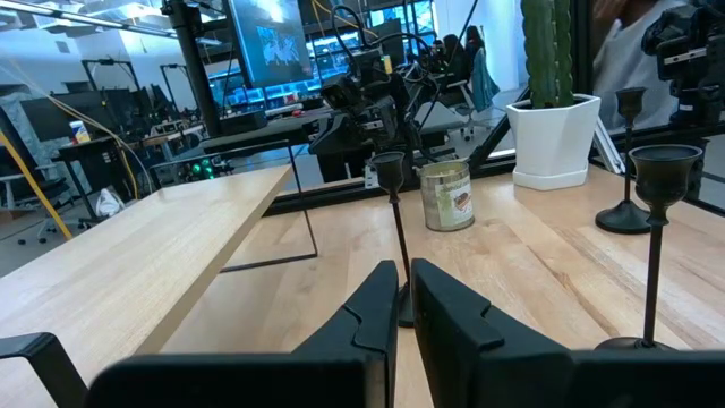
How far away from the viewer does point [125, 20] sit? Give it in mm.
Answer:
4072
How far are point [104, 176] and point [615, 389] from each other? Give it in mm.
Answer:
4371
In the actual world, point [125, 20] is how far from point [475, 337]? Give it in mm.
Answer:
5288
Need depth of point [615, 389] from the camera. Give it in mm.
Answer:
36
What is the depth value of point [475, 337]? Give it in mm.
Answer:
62
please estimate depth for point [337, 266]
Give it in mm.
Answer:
516
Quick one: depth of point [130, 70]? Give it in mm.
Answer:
3850
